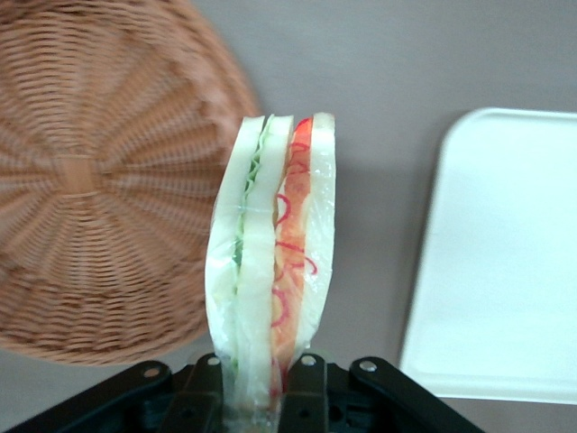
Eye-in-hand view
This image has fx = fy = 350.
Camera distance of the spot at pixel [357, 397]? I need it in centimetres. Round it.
Looks like 10 centimetres.
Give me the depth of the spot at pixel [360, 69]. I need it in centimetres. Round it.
Looks like 25 centimetres.
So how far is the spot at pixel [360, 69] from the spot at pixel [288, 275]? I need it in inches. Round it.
Somewhere around 8 inches.
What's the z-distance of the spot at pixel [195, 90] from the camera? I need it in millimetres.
I'd estimate 247 millimetres.
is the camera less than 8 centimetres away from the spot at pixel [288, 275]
No.
